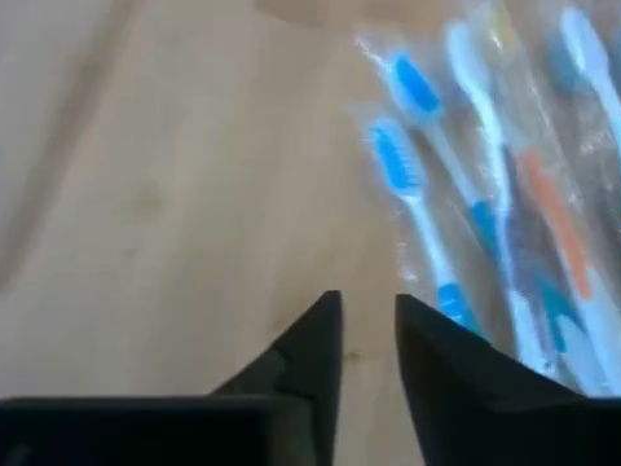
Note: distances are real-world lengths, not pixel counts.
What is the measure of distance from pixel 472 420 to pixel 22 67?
19.5 centimetres

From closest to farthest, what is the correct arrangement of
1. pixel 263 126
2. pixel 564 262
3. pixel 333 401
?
pixel 333 401 → pixel 564 262 → pixel 263 126

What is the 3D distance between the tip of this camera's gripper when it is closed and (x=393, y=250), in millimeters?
49

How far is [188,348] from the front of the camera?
0.144m

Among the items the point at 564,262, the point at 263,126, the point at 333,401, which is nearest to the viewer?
the point at 333,401

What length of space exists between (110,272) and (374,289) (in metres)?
0.093

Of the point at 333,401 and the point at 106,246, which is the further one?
the point at 106,246

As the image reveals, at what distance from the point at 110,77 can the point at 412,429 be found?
17.3 centimetres

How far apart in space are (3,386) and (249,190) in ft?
0.339

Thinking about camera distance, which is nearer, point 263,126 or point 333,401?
point 333,401

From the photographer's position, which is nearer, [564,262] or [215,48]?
[564,262]

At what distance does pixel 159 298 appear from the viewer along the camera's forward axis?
148 millimetres

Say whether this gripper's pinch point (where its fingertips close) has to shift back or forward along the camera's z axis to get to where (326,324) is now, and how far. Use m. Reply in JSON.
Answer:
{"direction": "back", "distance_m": 0.023}

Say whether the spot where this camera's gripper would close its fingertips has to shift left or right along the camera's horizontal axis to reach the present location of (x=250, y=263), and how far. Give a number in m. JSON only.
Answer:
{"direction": "left", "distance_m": 0.037}

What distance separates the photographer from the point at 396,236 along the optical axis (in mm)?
154

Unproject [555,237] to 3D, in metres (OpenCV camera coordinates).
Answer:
(0.089, 0.002, 0.148)

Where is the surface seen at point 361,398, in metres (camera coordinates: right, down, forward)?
(0.018, 0.056, 0.142)

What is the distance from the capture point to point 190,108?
0.544 ft

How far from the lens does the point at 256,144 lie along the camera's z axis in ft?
0.536

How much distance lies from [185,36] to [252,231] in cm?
8.7

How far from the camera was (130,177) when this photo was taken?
15.8cm

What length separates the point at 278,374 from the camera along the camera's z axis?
0.213 ft

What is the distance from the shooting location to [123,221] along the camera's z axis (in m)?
0.154

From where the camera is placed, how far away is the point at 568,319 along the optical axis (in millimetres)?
141

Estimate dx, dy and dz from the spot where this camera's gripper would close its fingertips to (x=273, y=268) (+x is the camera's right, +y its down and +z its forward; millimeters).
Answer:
(-29, -7, 42)

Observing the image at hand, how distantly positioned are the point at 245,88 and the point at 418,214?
84 mm

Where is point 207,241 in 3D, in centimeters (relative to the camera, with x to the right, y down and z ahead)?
(-3.7, 0.3, 15.3)
